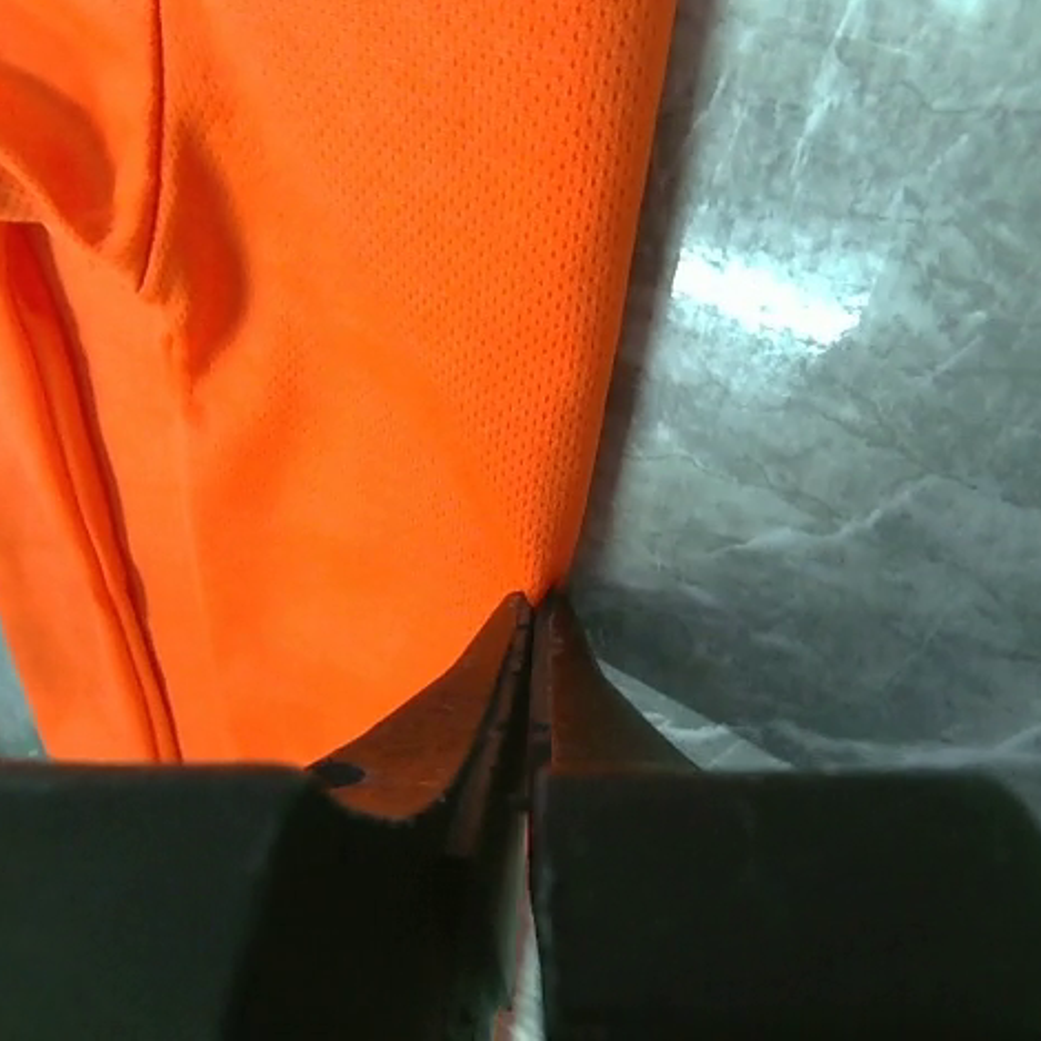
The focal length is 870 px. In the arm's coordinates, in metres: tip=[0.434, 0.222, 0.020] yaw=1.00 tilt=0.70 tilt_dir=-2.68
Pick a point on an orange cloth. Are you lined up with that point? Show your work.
Orange cloth: pixel (249, 260)
Where the gripper would land if lowered straight down: (538, 611)
Gap right in the picture ≈ -0.057 m
Gap up in the picture ≈ 0.052 m
Picture right, in the arm's axes = (cos(yaw), sin(yaw)) = (cos(1.00), sin(1.00)) = (0.540, 0.841)
Picture up, in the arm's axes = (-sin(yaw), cos(yaw)) = (-0.841, 0.540)
Move = gap right × picture right + gap up × picture up = -0.057 × (0.540, 0.841) + 0.052 × (-0.841, 0.540) = (-0.075, -0.020) m
Goal = tip + move = (0.434, 0.222) + (-0.075, -0.020) = (0.359, 0.202) m
Length of the move = √((-0.075)² + (-0.020)²) = 0.078 m
Lined up (within 0.02 m)? 0.078 ≥ 0.02, so no
